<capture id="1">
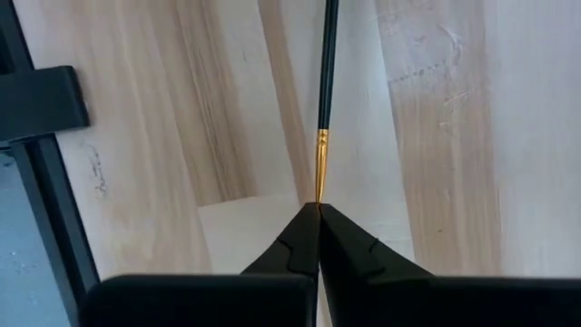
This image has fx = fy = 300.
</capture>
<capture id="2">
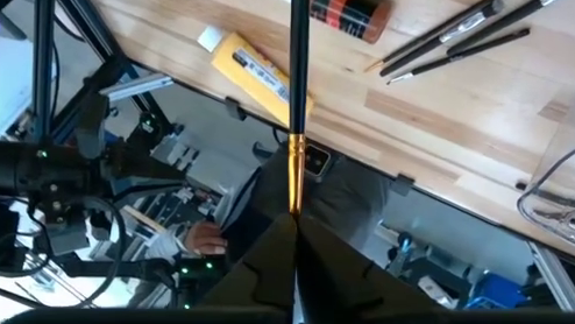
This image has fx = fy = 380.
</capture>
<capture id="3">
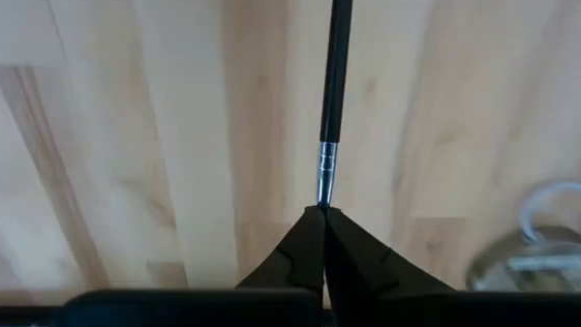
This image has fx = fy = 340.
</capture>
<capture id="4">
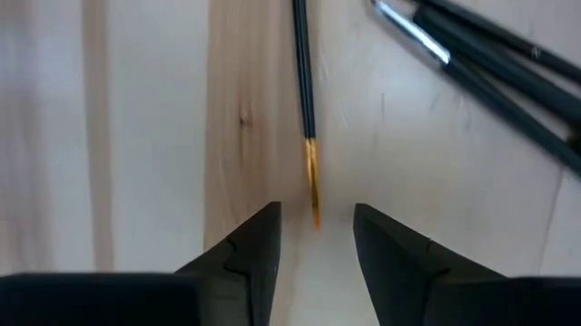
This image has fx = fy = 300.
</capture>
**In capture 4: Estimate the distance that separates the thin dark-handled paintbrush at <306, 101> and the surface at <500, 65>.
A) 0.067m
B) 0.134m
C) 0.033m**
A)

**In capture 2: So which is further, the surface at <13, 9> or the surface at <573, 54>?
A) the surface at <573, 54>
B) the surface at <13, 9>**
B)

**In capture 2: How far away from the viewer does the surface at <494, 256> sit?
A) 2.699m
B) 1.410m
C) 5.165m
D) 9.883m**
A)

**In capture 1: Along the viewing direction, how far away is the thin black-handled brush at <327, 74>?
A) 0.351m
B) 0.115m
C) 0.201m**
B)

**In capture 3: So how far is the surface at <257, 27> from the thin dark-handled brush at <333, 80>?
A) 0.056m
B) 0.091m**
B)

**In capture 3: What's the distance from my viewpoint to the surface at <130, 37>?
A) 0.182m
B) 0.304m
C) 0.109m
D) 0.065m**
A)

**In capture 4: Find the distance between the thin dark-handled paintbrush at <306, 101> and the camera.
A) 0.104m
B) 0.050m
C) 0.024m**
A)

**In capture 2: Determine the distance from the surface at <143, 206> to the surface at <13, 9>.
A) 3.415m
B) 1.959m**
A)

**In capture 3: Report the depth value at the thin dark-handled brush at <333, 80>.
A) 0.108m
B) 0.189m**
A)

